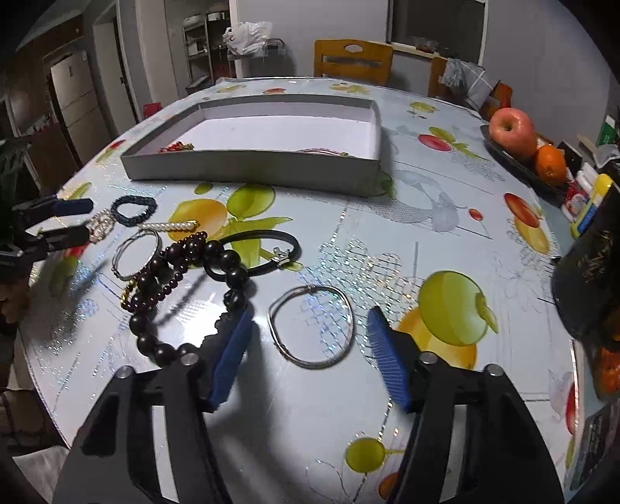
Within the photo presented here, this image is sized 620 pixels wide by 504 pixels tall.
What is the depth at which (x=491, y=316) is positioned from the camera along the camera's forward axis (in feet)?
0.395

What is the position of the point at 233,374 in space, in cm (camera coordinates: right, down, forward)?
(-3.0, 4.9, 8.6)

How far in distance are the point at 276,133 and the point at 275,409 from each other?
0.955 feet

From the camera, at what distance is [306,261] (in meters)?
0.153

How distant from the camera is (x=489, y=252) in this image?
15.4 cm

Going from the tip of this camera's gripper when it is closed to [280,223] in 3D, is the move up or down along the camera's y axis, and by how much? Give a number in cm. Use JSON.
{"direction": "up", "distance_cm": 5.9}

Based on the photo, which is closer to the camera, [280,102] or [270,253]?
[270,253]

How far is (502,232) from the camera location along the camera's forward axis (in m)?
0.169

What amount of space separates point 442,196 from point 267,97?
28.6cm

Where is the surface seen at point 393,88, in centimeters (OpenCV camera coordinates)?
(47.3, -91.2, 101.5)

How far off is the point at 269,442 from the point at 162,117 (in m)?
0.618

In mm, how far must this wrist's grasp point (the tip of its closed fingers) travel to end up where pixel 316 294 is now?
16

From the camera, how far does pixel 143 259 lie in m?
0.155

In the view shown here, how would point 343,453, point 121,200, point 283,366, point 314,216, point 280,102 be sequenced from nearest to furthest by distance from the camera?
point 343,453 < point 283,366 < point 314,216 < point 121,200 < point 280,102

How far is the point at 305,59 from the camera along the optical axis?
3.439 ft

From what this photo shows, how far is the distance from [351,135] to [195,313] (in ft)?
0.858

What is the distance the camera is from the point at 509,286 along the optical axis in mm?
133

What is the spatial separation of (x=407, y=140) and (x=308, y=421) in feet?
1.068

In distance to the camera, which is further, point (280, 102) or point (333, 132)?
point (280, 102)

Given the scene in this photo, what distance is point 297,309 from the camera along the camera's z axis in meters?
0.131

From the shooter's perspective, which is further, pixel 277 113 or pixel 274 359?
pixel 277 113

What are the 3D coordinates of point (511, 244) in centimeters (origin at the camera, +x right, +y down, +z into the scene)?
(18.7, -0.9, 16.0)

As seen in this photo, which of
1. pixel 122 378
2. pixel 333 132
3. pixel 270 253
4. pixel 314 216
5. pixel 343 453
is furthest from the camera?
pixel 333 132

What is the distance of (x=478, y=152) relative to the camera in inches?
10.92

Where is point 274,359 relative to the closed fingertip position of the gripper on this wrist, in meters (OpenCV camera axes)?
(-0.018, 0.017, -0.016)

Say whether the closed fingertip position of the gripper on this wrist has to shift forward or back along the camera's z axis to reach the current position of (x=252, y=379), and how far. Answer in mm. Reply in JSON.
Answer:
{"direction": "back", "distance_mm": 23}

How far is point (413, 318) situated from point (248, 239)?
121mm
